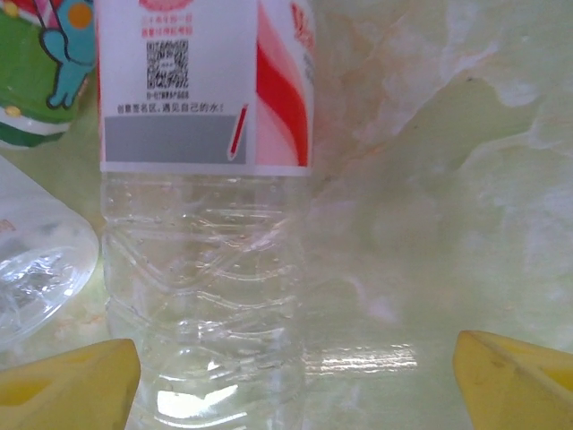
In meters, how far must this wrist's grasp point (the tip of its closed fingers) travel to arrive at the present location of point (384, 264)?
0.06

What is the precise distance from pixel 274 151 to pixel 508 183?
9.1cm

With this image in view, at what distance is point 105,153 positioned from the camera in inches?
3.63

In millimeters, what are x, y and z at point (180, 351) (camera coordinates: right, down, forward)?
(-51, 64, 163)

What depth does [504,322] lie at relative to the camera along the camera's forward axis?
13.1 cm

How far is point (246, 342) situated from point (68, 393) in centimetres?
9.5

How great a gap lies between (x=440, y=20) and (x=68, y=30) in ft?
0.43

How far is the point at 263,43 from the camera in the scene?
84 mm

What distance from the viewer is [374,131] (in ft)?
0.44

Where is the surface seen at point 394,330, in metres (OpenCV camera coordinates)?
(0.043, 0.046, 0.141)

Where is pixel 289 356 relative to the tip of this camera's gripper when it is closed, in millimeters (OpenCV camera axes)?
(-1, 25, 59)

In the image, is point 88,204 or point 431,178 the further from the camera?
point 88,204

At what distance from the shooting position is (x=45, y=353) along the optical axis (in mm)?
183

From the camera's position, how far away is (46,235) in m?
0.13

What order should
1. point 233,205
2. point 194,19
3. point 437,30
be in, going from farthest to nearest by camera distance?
point 233,205 → point 437,30 → point 194,19

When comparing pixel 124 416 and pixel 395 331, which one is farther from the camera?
pixel 395 331

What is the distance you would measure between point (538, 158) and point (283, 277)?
10.6cm

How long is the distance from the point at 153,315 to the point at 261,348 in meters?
0.05

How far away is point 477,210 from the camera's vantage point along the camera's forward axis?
0.13 metres

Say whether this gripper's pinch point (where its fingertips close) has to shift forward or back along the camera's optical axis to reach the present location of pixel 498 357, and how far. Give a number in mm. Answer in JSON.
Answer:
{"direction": "back", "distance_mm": 19}

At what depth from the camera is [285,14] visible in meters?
0.09

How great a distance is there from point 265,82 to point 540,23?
0.10 metres

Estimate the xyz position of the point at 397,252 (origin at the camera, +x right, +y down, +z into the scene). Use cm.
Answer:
(4.3, 1.4, 13.7)

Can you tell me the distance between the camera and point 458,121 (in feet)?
0.42

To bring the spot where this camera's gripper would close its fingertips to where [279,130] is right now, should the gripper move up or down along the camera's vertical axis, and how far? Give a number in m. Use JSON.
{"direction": "up", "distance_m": 0.059}

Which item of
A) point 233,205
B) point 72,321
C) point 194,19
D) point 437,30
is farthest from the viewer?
point 72,321
